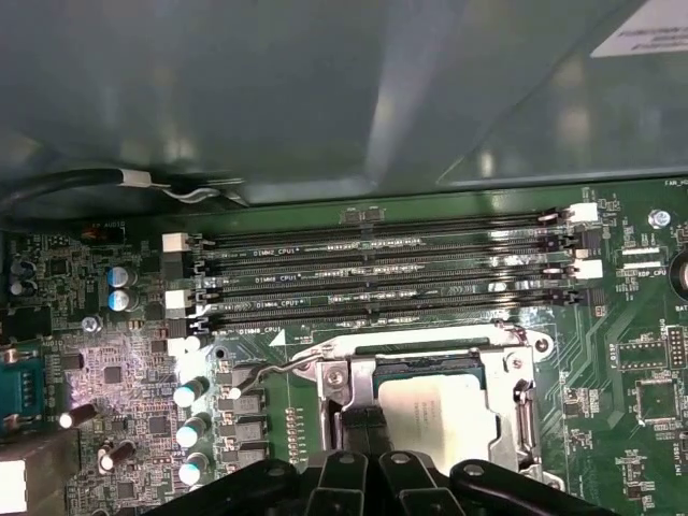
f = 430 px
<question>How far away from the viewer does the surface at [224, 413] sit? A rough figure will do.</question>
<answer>17 centimeters</answer>
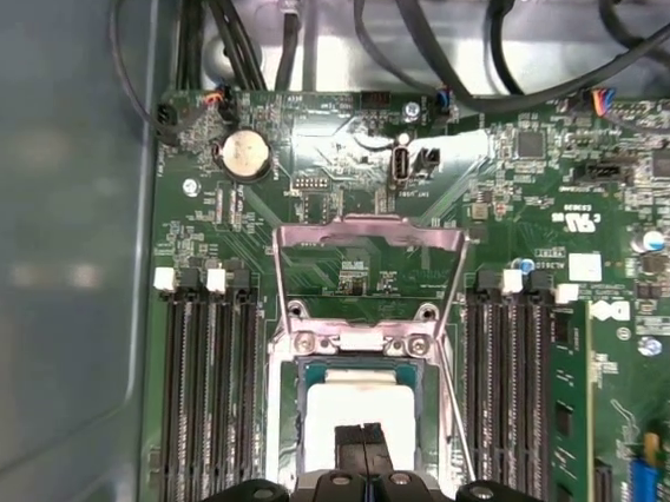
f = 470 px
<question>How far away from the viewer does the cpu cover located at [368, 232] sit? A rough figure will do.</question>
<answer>20 centimeters</answer>
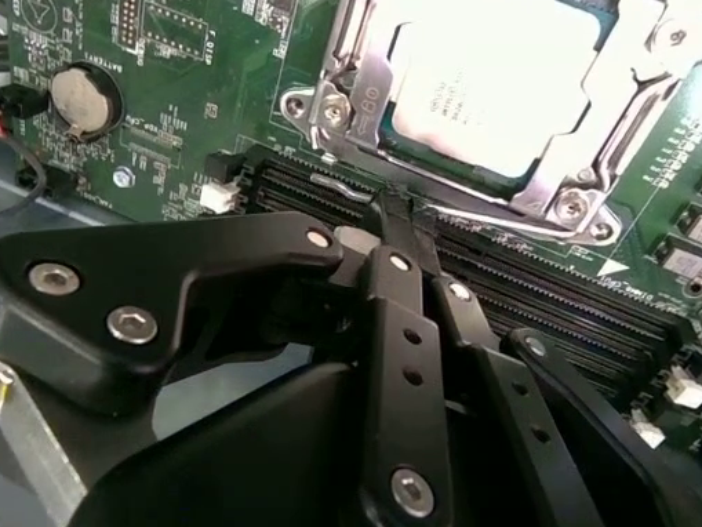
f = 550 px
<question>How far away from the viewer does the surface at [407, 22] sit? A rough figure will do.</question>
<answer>13 centimeters</answer>
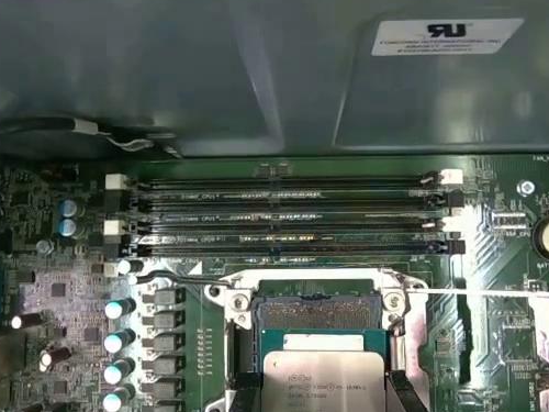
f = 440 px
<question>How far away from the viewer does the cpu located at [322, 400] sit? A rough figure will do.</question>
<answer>15 centimeters</answer>
